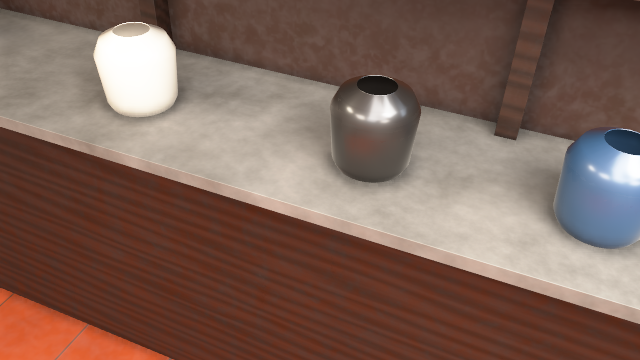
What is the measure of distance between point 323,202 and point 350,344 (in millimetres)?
537

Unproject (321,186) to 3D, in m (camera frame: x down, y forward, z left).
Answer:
(0.016, 1.441, -0.004)

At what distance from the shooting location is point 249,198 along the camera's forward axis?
143.2cm

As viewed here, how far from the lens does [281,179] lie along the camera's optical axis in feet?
4.78

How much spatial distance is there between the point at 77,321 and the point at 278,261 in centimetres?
113.0

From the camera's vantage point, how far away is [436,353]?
1586mm

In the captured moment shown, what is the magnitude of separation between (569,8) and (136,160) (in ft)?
3.74

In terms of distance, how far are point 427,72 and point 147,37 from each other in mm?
775

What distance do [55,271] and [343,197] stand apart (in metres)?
1.31

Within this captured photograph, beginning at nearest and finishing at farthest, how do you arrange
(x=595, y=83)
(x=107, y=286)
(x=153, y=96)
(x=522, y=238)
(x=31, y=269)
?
(x=522, y=238) → (x=595, y=83) → (x=153, y=96) → (x=107, y=286) → (x=31, y=269)

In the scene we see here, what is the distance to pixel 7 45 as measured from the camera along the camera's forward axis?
199.8 cm

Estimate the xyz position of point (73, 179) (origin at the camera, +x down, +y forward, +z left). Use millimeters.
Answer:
(-2, 1804, 748)

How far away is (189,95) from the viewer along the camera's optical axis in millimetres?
1768

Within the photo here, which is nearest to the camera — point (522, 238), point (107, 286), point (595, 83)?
point (522, 238)

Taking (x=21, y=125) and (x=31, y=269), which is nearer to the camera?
(x=21, y=125)

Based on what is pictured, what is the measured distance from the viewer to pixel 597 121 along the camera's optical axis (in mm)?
1573

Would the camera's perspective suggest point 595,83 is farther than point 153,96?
No

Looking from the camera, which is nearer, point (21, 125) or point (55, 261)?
point (21, 125)

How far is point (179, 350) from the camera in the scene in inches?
84.25

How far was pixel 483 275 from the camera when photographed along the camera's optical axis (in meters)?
1.27

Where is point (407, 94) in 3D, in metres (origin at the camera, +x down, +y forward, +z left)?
(-0.199, 1.386, -0.204)

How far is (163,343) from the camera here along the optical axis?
2.16 metres

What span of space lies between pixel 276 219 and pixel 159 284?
624 millimetres
